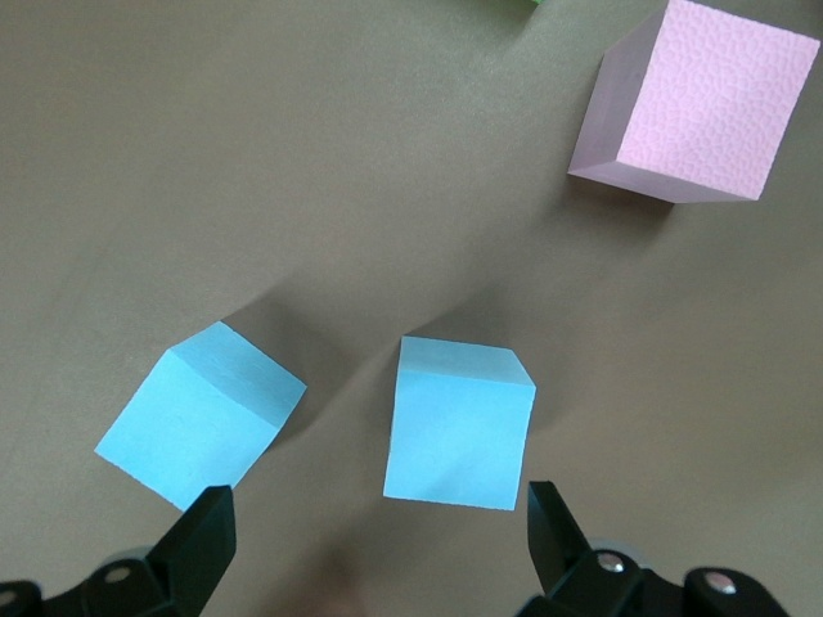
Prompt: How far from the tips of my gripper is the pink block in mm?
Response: About 183 mm.

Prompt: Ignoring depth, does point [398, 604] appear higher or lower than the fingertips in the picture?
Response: Lower.

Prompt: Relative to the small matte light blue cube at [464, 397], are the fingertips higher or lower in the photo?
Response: Lower.

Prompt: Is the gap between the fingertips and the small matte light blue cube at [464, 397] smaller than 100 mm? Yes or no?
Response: Yes.

